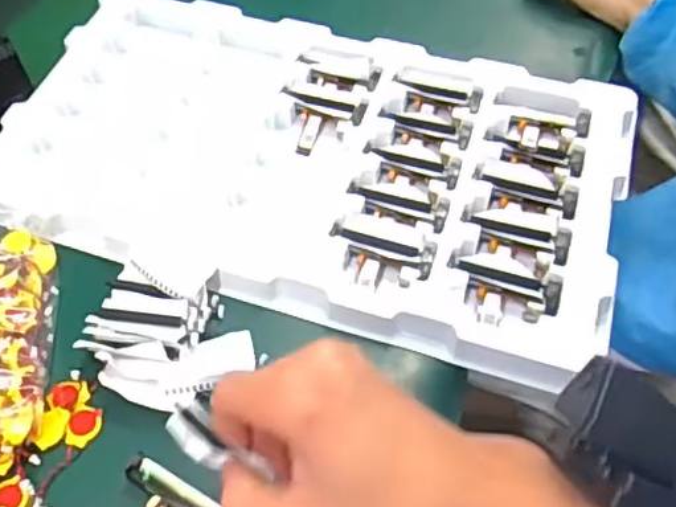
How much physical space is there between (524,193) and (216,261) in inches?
8.51

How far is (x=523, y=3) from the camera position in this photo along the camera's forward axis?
665mm

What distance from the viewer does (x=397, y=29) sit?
0.661 m

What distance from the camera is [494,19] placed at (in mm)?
657

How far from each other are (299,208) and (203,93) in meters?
0.149

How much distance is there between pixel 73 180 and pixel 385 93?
0.786 feet

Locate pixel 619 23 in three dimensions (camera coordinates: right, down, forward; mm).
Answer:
(229, -190, 629)

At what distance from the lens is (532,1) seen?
2.186 ft

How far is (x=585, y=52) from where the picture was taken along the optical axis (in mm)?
636

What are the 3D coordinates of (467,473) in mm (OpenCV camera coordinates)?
(47, 81, 289)

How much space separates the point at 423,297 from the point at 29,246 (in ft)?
0.841

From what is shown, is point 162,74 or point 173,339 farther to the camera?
point 162,74

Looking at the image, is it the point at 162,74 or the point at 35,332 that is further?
the point at 162,74

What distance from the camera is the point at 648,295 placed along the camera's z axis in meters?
0.734

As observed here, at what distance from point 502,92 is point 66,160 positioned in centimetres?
32.9

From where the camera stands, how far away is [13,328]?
1.418ft

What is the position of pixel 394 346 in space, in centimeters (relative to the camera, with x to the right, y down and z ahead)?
(3.4, 5.6, 46.6)

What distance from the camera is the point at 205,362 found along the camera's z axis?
439mm

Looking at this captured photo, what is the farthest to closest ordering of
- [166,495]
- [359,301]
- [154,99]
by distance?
[154,99] → [359,301] → [166,495]

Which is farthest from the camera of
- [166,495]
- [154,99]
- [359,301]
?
[154,99]

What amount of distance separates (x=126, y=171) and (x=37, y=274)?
103 millimetres

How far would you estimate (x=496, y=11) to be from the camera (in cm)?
66.0

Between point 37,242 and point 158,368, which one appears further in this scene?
point 37,242
